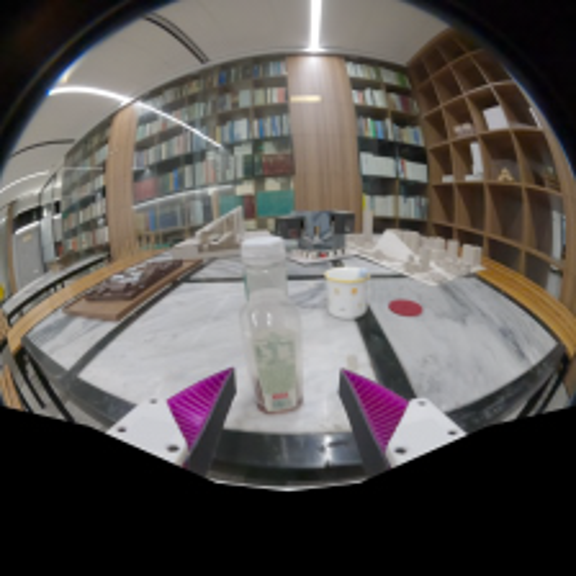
Would it be accurate to say the bottle located at (268, 320) is farther from the camera than the white cup?
No.
In a depth image where larger numbers mean farther from the camera, which would have the smaller value, the bottle located at (268, 320) or the white cup?
The bottle.
